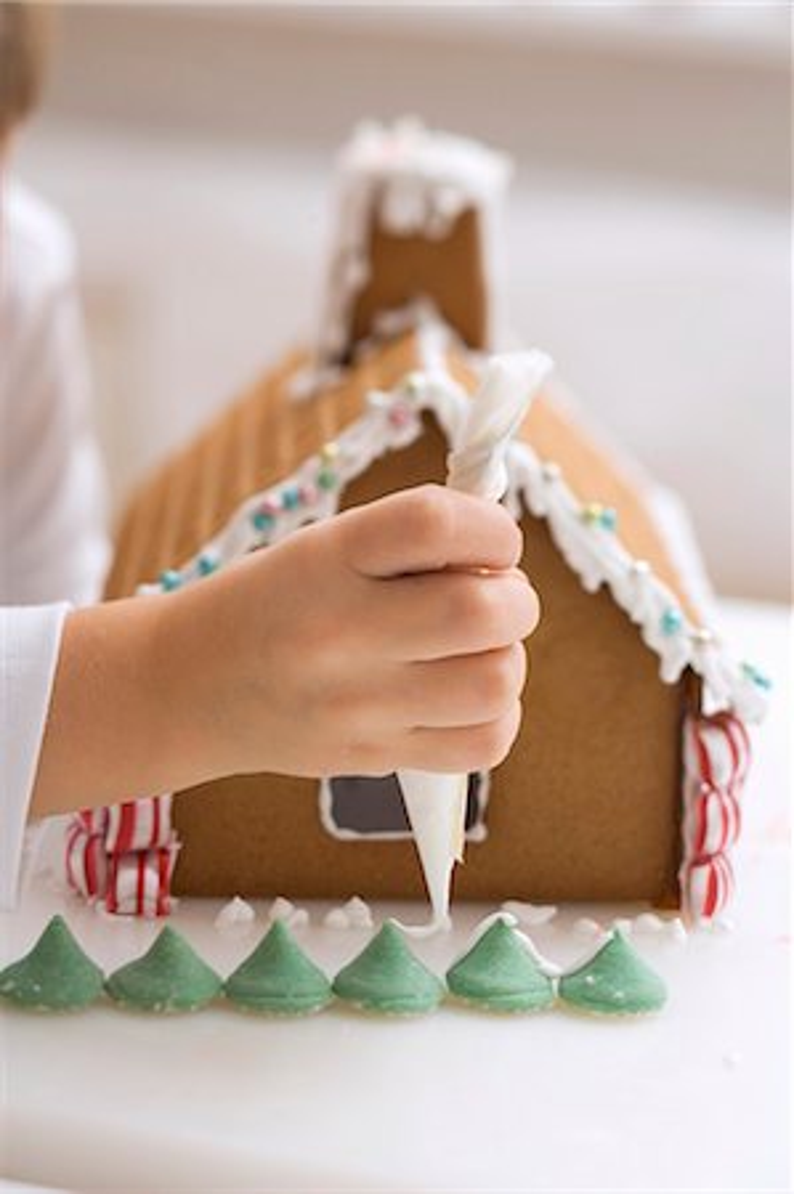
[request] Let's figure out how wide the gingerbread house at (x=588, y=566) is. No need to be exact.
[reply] 20 centimeters
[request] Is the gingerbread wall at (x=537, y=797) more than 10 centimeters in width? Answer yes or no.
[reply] Yes
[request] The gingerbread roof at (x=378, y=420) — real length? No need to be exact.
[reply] 19 centimeters
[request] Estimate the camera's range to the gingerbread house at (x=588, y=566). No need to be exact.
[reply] 95 centimeters
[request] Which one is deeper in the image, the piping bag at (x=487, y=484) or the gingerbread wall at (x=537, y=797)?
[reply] The gingerbread wall
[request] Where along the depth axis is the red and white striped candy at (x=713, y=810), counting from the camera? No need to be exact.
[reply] 95 centimeters
